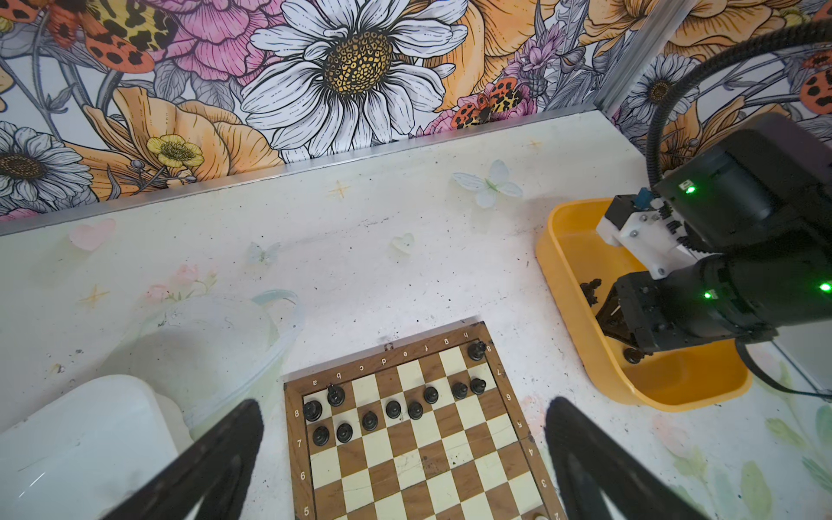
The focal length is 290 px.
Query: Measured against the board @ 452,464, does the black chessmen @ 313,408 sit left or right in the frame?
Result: left
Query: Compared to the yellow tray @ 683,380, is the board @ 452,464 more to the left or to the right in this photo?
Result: left
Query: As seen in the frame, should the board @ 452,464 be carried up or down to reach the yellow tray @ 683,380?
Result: up
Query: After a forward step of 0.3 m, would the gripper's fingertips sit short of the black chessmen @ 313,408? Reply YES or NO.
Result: NO
